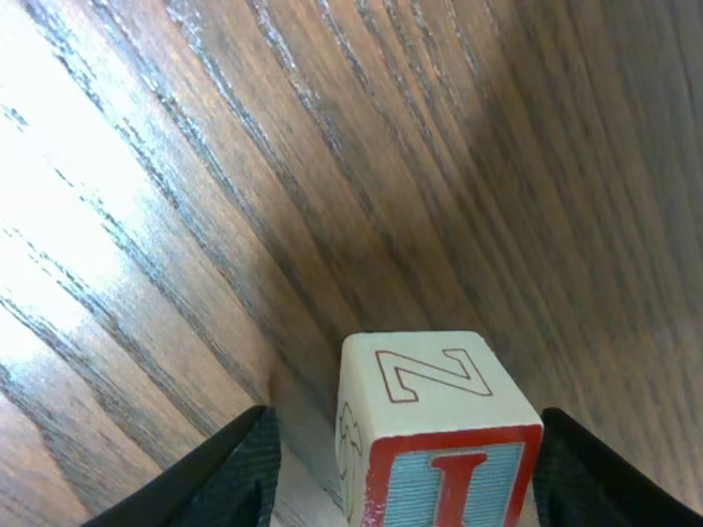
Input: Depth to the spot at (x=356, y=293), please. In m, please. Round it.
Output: I'd say 0.10m.
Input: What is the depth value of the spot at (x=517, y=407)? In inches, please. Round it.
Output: Its depth is about 3in.
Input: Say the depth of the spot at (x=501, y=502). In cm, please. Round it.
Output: 8cm from the camera.
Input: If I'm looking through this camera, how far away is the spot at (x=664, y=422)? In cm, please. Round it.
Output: It's roughly 13cm from the lens.
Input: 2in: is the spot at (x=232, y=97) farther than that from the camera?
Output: yes
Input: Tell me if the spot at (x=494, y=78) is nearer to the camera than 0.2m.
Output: yes
